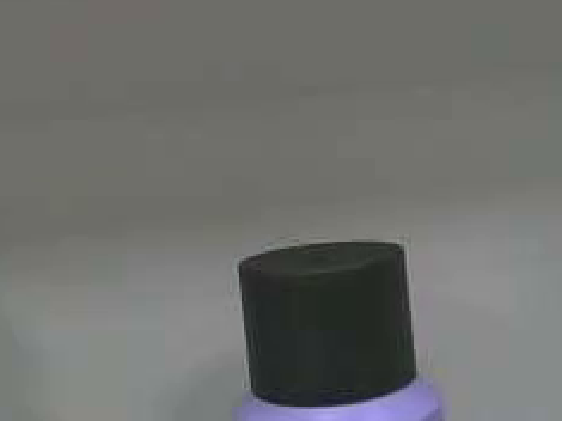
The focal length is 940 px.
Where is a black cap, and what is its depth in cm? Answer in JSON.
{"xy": [326, 304], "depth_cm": 17.9}
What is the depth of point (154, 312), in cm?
22.1
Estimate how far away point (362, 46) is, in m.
0.21
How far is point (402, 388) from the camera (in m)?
0.19
